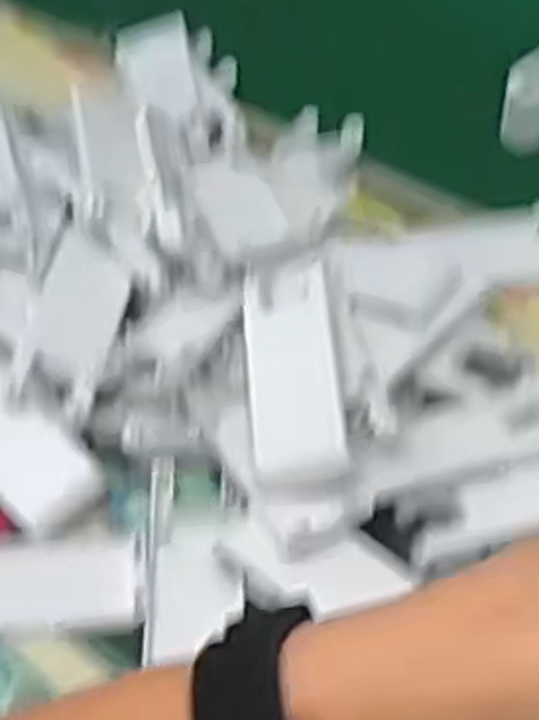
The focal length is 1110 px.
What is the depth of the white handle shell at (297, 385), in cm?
45.4
